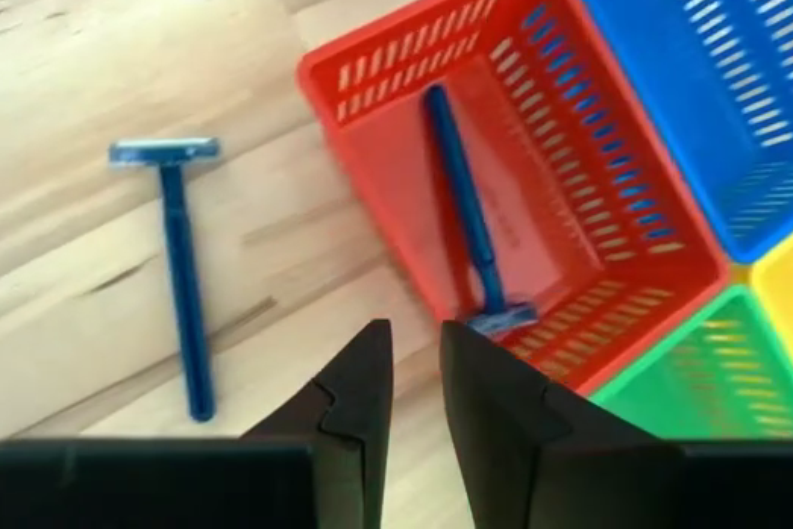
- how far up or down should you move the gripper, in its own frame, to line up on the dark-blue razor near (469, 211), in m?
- Around 0.003 meters up, I think.
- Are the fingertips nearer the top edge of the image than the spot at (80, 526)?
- Yes.
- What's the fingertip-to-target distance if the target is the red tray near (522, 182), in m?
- Around 0.148 meters, I'd say.
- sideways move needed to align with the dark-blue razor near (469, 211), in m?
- Estimate: 0.031 meters right.
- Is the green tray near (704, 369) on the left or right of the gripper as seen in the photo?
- Right, I think.
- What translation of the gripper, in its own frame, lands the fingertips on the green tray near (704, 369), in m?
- The gripper should go 0.141 meters right, 0.067 meters down and 0.097 meters forward.
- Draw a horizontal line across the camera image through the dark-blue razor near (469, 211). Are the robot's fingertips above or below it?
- The robot's fingertips appear below the dark-blue razor near (469, 211) in the camera image.
